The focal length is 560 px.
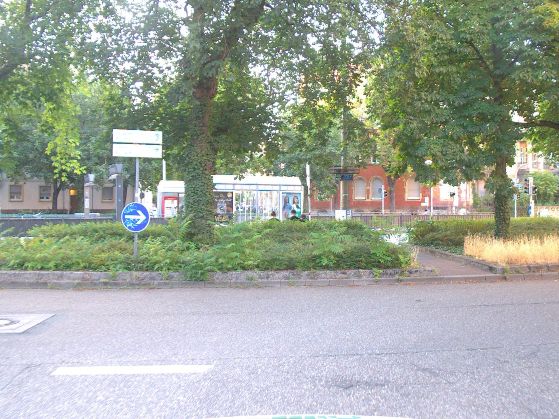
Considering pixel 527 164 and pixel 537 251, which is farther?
pixel 527 164

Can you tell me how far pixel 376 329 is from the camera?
23.0 ft

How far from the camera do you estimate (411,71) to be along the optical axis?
12.7 metres

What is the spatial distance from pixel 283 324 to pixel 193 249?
6237 mm

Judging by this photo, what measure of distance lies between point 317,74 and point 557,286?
726 cm

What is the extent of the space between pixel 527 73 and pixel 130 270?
32.3ft

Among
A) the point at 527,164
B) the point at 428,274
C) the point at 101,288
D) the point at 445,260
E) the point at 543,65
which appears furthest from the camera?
the point at 527,164

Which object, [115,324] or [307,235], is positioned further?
[307,235]

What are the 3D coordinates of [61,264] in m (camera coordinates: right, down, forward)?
(-4.53, 1.09, 11.80)

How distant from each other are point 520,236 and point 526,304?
8.88 meters

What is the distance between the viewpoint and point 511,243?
545 inches

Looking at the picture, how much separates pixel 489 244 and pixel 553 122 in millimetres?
7730

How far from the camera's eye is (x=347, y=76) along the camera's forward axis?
1612cm

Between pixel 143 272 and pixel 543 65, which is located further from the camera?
pixel 543 65

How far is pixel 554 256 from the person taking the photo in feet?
44.5

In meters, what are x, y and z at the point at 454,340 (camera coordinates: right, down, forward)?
(2.02, 1.44, 6.51)

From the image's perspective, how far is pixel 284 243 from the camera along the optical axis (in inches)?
527

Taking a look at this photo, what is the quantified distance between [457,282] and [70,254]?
8.14 m

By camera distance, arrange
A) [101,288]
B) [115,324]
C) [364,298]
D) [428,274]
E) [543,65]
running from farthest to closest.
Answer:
[543,65], [428,274], [101,288], [364,298], [115,324]

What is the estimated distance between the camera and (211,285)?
11.3 metres

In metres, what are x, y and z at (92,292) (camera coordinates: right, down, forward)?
(-3.49, 1.48, 10.59)

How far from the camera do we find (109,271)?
37.5ft

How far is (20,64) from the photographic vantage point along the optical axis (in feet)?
48.0
